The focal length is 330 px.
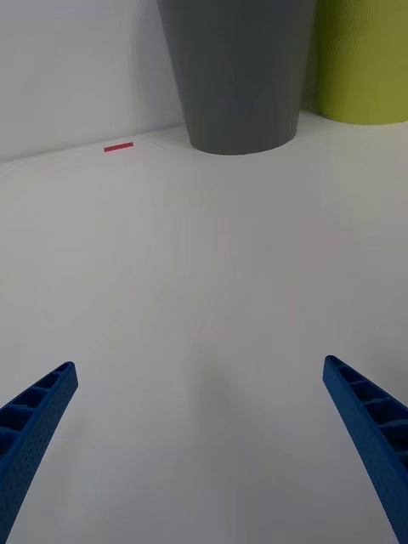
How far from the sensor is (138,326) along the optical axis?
0.229m

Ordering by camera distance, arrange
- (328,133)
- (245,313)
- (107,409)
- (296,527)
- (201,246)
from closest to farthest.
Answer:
(296,527), (107,409), (245,313), (201,246), (328,133)

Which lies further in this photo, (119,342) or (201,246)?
(201,246)

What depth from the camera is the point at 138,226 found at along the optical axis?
32.9 cm

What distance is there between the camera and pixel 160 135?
53.7 centimetres

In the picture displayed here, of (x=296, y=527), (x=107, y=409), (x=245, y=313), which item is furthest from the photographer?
(x=245, y=313)

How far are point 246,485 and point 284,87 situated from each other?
1.331 feet

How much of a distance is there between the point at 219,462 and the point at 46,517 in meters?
0.081

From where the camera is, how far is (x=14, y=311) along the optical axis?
0.842ft

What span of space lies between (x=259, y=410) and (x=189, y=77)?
389 millimetres

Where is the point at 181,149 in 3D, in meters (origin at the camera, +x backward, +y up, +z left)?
(-0.480, 0.180, 0.031)

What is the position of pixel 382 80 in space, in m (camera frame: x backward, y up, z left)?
(-0.421, 0.247, -0.228)

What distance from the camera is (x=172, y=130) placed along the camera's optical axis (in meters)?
0.548

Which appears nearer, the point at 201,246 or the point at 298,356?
the point at 298,356

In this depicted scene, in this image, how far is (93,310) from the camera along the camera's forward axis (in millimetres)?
246

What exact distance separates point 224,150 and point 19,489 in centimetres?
42.6

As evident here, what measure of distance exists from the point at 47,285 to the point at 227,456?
0.200 m

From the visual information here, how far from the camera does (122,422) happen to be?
178 millimetres

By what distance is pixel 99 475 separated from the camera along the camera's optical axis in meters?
0.159

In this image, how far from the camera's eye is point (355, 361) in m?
0.188

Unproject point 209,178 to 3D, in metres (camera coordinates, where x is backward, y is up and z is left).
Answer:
(-0.394, 0.112, -0.008)

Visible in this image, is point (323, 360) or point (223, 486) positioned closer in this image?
point (223, 486)

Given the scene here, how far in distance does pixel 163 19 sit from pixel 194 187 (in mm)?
201
